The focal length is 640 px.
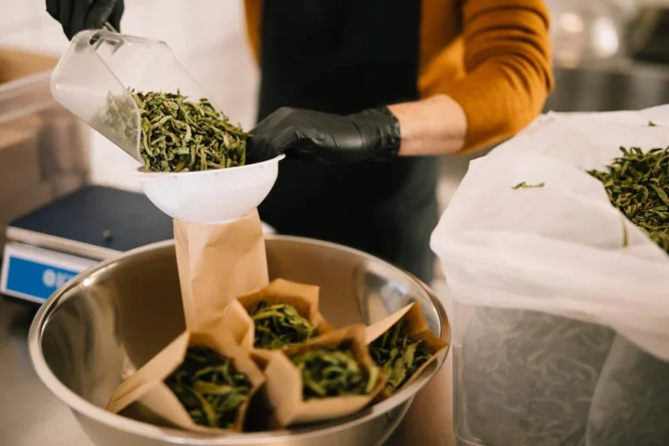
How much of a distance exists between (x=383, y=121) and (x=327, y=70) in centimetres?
29

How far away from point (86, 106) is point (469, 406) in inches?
19.0

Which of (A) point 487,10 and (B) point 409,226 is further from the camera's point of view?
(B) point 409,226

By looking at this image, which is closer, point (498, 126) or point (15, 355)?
point (15, 355)

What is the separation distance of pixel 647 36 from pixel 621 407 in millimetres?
1940

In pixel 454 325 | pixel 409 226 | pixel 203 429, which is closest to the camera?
pixel 203 429

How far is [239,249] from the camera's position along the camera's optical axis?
2.21ft

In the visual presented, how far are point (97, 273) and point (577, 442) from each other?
1.69 ft

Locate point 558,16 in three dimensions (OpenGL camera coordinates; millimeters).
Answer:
(743, 686, -2125)

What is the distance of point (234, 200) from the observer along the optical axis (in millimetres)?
632

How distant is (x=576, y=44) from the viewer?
6.94ft

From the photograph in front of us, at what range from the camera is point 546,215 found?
1.75 feet

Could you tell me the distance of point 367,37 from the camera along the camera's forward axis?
108 centimetres

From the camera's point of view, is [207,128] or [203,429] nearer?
[203,429]

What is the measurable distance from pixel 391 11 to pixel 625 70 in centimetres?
134

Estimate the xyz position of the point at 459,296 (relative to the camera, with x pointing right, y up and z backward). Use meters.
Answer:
(0.11, -0.06, -0.54)

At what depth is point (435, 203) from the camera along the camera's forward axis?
120cm

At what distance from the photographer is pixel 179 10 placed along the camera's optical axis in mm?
1729

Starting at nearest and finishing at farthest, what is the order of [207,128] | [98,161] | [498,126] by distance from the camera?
[207,128], [498,126], [98,161]

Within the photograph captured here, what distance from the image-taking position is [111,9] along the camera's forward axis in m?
0.83

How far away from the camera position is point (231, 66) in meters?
2.02

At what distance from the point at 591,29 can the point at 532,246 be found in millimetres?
1839

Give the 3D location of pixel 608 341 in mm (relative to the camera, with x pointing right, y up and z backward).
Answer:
(217, -94, -508)
